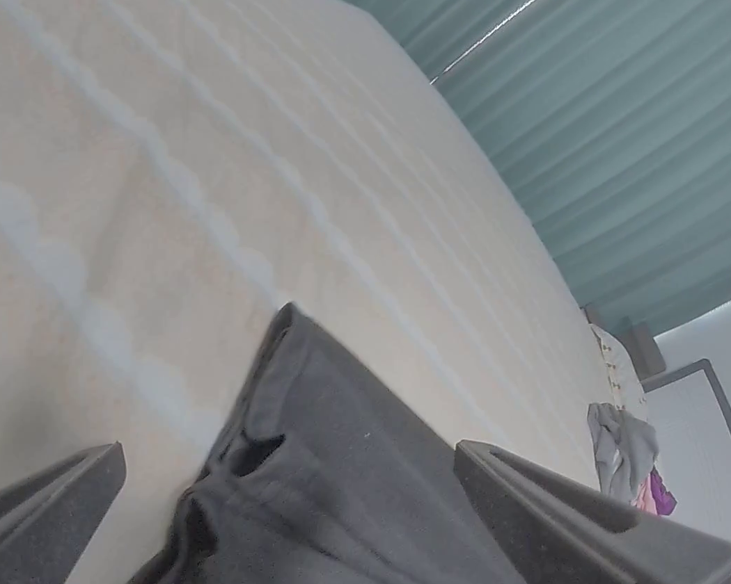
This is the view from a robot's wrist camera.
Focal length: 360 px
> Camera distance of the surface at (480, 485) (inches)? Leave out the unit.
3.5
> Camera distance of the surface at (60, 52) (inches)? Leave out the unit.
4.6
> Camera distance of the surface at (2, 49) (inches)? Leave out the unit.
3.6
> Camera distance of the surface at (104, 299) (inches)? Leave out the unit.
4.1
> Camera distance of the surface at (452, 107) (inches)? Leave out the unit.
56.8
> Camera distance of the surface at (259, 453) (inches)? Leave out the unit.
5.1
